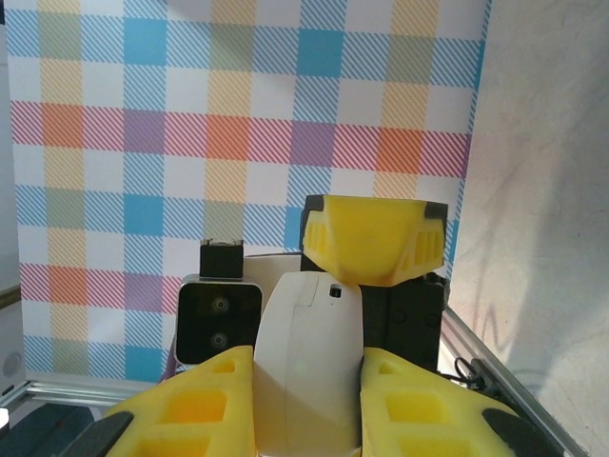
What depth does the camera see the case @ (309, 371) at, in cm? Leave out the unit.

8

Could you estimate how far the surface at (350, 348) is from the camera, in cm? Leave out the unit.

8

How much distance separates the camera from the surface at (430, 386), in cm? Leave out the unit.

7

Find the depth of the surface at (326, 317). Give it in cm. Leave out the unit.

9

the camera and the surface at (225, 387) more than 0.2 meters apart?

No.

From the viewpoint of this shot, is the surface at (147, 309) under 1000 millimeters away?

Yes.

